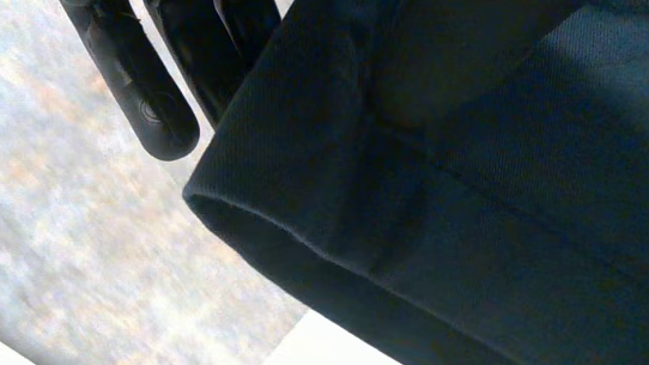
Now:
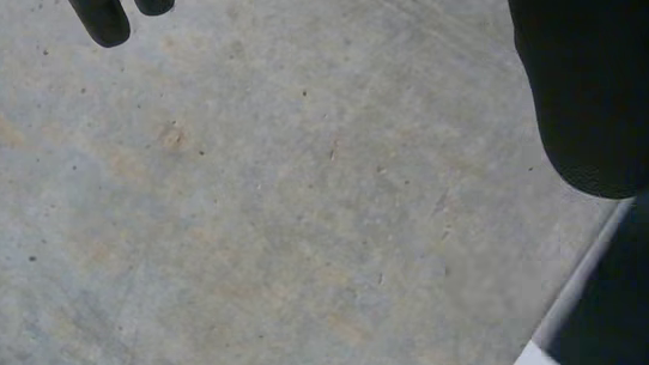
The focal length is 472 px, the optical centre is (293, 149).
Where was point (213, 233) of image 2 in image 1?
[126, 167]
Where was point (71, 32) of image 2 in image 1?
out of view
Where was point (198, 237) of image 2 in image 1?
[112, 169]
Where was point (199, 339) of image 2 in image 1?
[103, 250]
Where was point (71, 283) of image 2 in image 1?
out of view
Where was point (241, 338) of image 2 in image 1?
[140, 251]
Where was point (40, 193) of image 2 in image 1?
out of view
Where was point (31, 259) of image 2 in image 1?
out of view
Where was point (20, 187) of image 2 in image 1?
out of view
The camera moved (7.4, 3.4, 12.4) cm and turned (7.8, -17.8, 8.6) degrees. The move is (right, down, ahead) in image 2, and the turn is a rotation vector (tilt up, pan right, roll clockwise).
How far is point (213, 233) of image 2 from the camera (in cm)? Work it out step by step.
In image 1: (126, 167)
Lens distortion: small
With the camera's turn undone = (126, 167) rotated by (-7.8, 17.8, -8.6) degrees = (286, 243)
Shift in x = 286 - 213 = 73 px
Pixels from centre = 286 - 293 = -7 px
Depth = (focal length * move right - pixels from centre * move ahead) / shift = (472 * 7.4 - (-7) * 12.4) / 73 = (3492.8 - (-86.8)) / 73 = 3579.6 / 73 = 49.0 cm
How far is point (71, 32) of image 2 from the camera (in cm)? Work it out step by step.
In image 1: out of view, so can't triangulate
Depth ~ 50.7 cm
